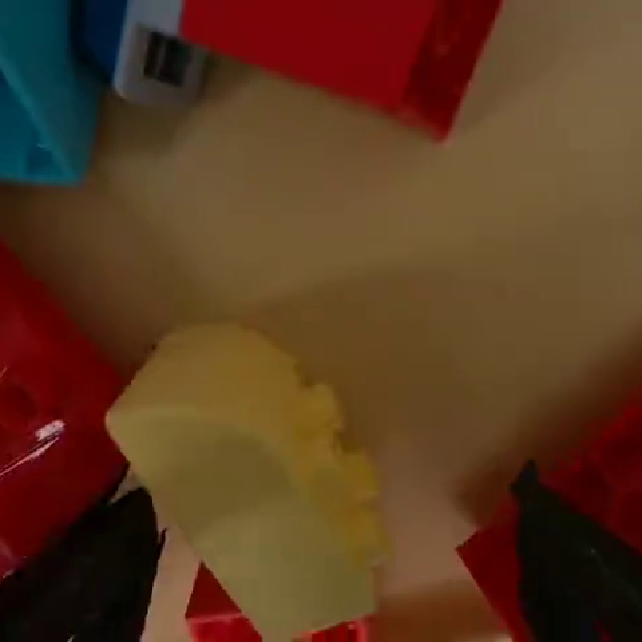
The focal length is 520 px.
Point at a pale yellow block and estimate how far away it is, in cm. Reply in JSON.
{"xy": [218, 424], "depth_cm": 7.1}
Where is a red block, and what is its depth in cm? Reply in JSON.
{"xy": [401, 56], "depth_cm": 5.7}
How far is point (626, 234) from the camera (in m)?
0.093
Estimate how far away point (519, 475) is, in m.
0.110
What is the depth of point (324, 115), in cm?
8.6
